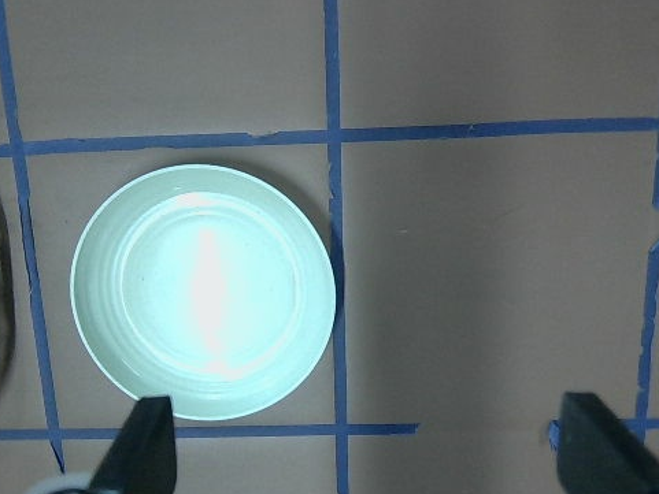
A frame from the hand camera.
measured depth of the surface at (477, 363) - 50.7 cm.
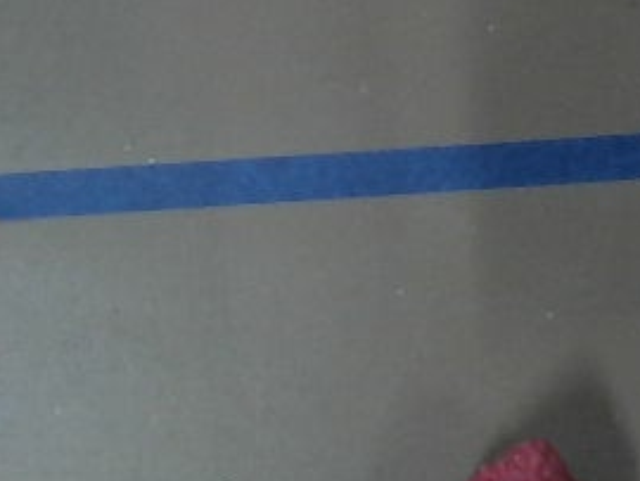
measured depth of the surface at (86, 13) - 23.1 cm.
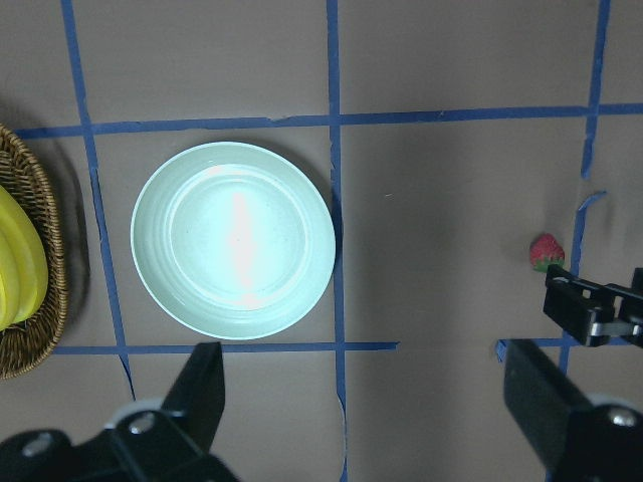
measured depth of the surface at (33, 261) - 44.6 cm.
